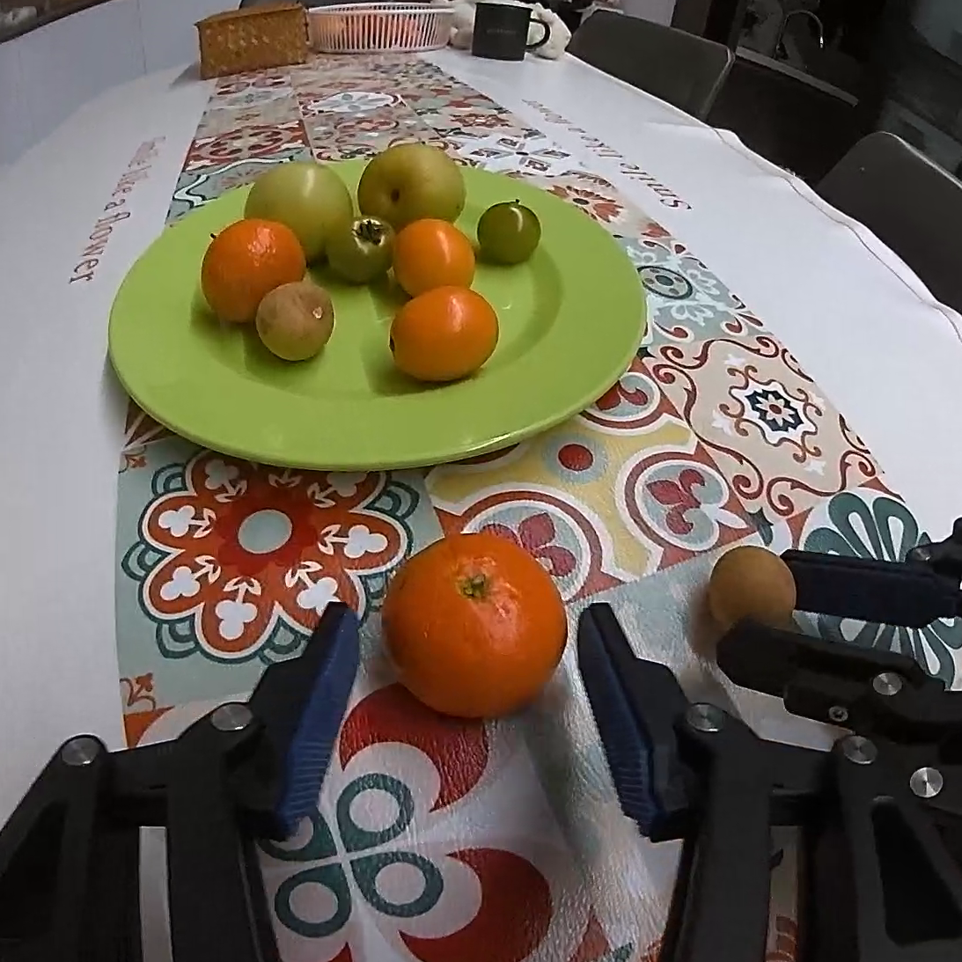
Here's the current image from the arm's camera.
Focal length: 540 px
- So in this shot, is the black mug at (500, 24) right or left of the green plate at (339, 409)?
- Right.
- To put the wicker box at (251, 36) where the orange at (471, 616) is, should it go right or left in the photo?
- Right.
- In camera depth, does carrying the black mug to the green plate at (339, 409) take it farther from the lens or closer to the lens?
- Closer.
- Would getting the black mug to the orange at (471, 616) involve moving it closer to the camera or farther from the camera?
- Closer.
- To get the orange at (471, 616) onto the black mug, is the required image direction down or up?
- Up.
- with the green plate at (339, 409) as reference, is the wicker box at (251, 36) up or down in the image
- Up.
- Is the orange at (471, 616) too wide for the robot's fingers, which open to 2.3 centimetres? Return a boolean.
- True
